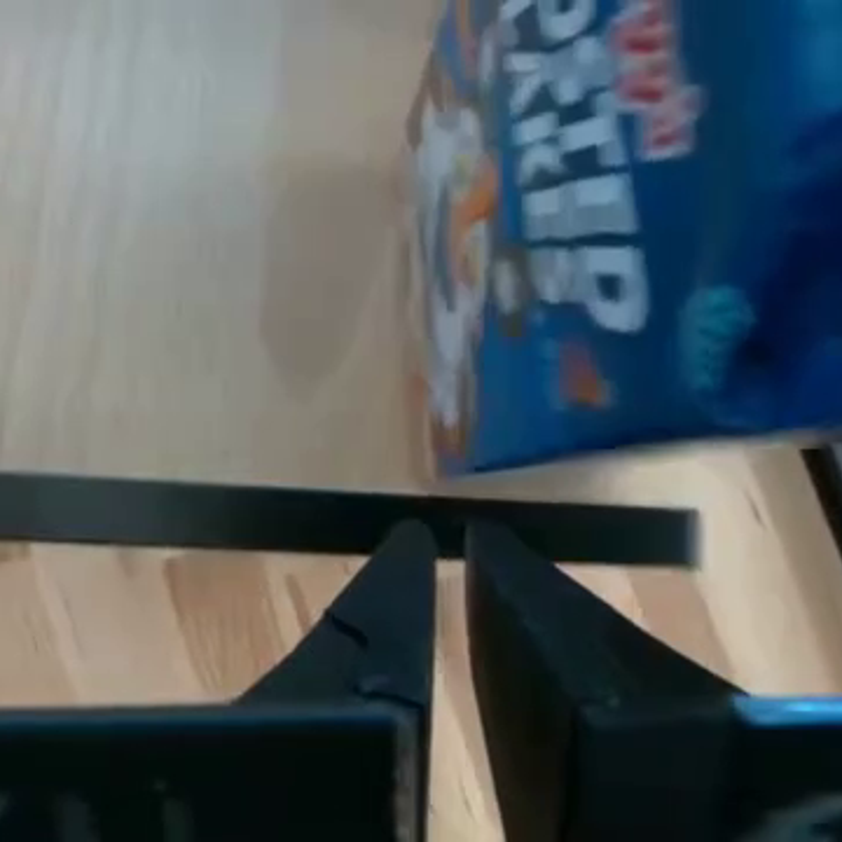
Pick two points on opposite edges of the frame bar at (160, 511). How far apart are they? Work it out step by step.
True span ≈ 1.0 cm
Edges: (159, 546), (162, 480)
Apparent span = √((162 − 159)² + (546 − 480)²) = 66 px
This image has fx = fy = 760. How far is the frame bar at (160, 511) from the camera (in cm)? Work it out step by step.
Distance from the camera = focal length × true span ÷ apparent span = 760 × 1.0 ÷ 66 = 11.5 cm
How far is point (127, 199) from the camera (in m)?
0.16
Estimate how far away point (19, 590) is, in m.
0.28
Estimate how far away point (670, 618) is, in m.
0.32
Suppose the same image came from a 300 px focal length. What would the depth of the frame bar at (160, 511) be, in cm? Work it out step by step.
Distance from the camera = focal length × true span ÷ apparent span = 300 × 1.0 ÷ 66 = 4.5 cm
